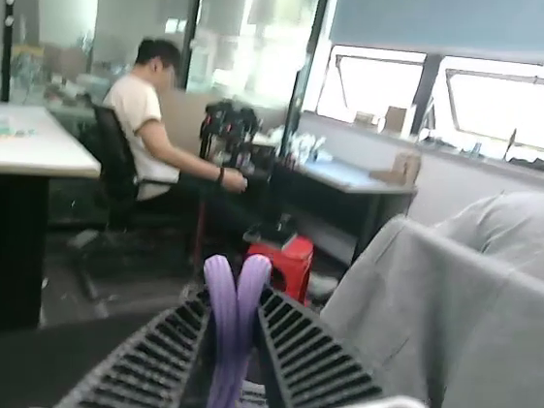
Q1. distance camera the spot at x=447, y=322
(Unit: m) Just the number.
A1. 0.62

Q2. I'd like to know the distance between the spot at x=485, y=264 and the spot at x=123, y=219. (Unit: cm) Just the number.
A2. 165

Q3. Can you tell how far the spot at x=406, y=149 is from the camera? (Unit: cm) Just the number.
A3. 258

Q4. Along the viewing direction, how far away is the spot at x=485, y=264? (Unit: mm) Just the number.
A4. 593

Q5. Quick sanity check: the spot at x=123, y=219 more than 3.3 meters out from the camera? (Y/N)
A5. N.

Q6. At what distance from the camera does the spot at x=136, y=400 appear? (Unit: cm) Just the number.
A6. 9

